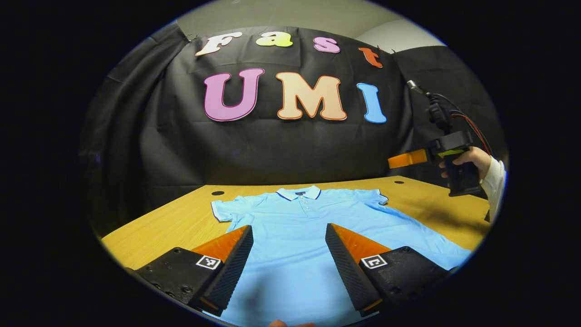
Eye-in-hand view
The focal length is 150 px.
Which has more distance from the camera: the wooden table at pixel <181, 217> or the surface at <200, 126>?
surface at <200, 126>
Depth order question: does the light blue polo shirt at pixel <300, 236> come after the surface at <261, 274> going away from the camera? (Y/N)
Y
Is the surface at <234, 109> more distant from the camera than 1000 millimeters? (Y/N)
N
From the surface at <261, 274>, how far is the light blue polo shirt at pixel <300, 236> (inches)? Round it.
4
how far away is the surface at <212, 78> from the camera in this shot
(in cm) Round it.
56
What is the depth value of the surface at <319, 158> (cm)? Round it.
66
